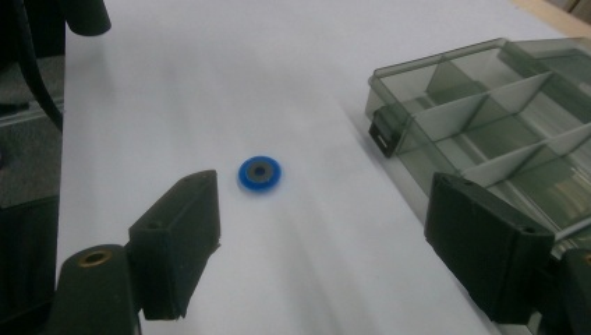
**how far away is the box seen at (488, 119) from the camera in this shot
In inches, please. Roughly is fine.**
~8 in.

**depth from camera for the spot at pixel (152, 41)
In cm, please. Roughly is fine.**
~30 cm.

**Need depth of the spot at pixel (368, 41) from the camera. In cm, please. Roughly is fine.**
~32 cm.

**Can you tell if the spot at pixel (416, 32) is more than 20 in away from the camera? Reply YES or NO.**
NO.

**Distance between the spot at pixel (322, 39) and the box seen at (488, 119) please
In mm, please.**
~179 mm.

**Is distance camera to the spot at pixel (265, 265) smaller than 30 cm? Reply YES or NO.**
YES.

